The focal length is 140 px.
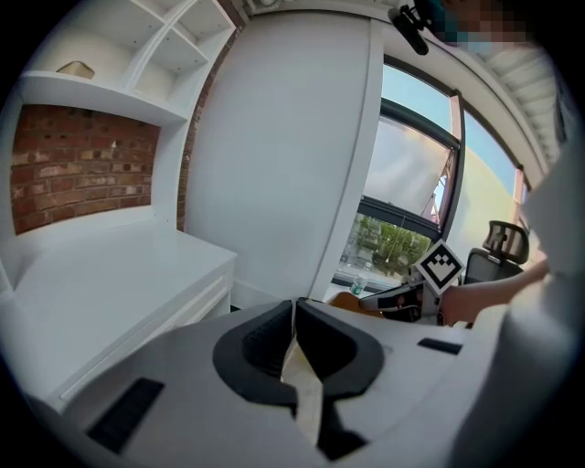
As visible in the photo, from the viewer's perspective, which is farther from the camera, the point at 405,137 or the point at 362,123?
the point at 405,137

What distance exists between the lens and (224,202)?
32.70 inches

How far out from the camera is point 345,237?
0.728m

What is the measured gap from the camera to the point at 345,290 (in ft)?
3.385

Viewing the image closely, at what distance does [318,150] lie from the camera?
2.222 feet

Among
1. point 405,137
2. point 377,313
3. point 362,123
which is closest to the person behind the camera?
point 377,313

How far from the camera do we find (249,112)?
0.690m

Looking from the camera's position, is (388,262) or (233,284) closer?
(233,284)

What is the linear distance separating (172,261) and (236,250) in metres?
0.532

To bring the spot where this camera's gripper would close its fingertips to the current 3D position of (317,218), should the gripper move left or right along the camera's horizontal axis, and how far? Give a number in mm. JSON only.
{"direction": "right", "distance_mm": 130}

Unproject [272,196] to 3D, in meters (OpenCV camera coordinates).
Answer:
(-0.113, -0.200, 0.771)

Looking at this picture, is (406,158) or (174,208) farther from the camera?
(406,158)

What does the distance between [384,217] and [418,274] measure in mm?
881

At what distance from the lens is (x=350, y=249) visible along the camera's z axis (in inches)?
43.35

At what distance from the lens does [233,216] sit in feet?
2.743

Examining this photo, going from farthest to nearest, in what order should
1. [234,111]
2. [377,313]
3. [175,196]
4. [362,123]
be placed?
1. [234,111]
2. [362,123]
3. [175,196]
4. [377,313]

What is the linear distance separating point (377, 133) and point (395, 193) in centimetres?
52.4

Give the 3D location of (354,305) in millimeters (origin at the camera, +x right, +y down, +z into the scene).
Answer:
(119, 143, 235)

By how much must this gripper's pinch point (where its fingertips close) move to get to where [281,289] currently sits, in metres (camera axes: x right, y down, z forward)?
(-0.084, 0.330, 0.766)

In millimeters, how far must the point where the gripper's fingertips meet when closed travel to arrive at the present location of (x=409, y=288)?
209

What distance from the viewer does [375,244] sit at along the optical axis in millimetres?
1046

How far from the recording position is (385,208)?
88.7cm

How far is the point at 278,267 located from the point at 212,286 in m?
0.483

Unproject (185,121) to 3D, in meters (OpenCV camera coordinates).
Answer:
(-0.479, -0.495, 0.419)

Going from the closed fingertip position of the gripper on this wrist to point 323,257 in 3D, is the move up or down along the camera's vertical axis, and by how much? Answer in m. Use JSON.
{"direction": "down", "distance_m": 0.094}

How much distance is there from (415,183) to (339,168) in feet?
2.777

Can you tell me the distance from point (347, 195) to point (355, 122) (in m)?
0.422
